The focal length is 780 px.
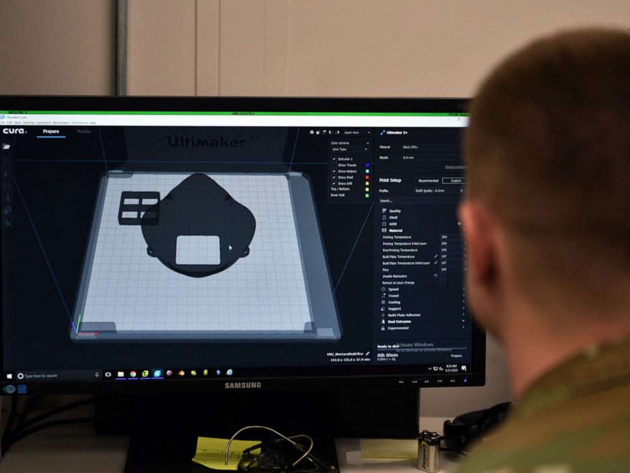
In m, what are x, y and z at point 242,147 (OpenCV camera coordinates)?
(-0.11, -0.13, 1.17)

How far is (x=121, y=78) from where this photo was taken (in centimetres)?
139

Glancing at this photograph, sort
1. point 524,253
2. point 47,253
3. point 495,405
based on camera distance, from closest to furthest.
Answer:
point 524,253 → point 47,253 → point 495,405

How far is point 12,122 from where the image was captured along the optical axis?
113 cm

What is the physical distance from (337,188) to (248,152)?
14 centimetres

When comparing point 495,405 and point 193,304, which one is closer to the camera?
point 193,304

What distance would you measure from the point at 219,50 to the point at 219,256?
431 mm

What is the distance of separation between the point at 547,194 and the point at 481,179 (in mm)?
65

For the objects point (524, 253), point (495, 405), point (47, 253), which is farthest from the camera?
point (495, 405)

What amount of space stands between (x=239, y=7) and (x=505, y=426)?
3.58ft

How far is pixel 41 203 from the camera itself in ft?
3.74

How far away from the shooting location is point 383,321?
1.20m

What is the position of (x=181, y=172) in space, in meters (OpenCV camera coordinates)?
(-0.20, -0.09, 1.16)

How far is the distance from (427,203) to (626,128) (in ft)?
2.37

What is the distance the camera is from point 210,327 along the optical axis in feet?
3.84

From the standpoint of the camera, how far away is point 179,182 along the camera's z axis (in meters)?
1.16

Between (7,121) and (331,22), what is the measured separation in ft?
1.94

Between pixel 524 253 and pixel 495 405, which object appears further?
pixel 495 405

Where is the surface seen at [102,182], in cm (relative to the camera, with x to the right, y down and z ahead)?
(-31, -8, 115)

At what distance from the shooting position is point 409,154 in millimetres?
1188

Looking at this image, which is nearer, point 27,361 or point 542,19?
point 27,361

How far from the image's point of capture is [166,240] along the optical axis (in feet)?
3.82

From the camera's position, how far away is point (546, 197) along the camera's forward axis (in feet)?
1.60
